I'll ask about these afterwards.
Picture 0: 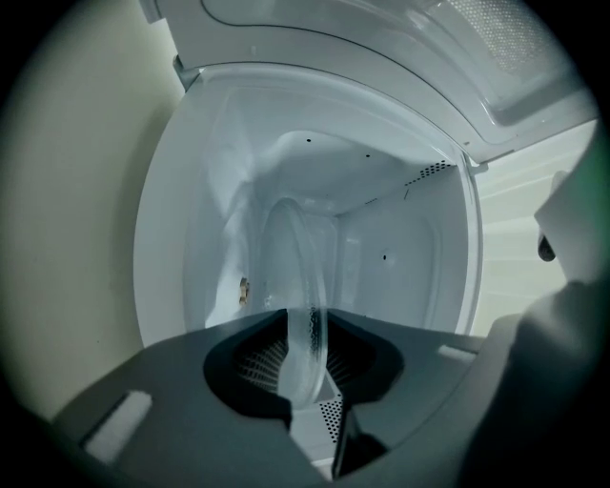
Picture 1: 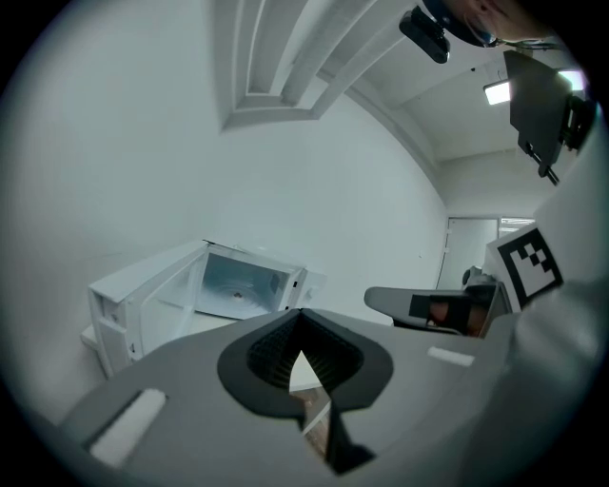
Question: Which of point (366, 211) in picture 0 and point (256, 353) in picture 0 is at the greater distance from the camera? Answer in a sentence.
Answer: Between point (366, 211) in picture 0 and point (256, 353) in picture 0, the more distant from the lens is point (366, 211) in picture 0.

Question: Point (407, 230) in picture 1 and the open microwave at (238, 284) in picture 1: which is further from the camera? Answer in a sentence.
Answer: Between point (407, 230) in picture 1 and the open microwave at (238, 284) in picture 1, the more distant from the lens is point (407, 230) in picture 1.

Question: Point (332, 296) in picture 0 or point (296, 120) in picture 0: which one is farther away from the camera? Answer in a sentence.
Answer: For point (332, 296) in picture 0 versus point (296, 120) in picture 0, the deeper object is point (332, 296) in picture 0.

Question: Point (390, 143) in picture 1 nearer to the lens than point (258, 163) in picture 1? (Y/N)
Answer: N

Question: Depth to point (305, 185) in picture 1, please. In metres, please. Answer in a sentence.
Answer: The photo places point (305, 185) in picture 1 at a depth of 0.891 meters.

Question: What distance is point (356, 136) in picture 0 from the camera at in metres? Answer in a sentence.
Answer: Point (356, 136) in picture 0 sits 0.091 meters from the camera.

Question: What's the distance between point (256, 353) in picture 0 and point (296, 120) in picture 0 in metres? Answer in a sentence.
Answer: The real-world distance between point (256, 353) in picture 0 and point (296, 120) in picture 0 is approximately 0.146 meters.

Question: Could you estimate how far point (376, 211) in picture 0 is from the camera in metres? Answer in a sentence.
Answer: Point (376, 211) in picture 0 is at a depth of 0.191 meters.

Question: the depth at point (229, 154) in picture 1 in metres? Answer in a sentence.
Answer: Seen from the camera, point (229, 154) in picture 1 lies at a depth of 0.700 meters.

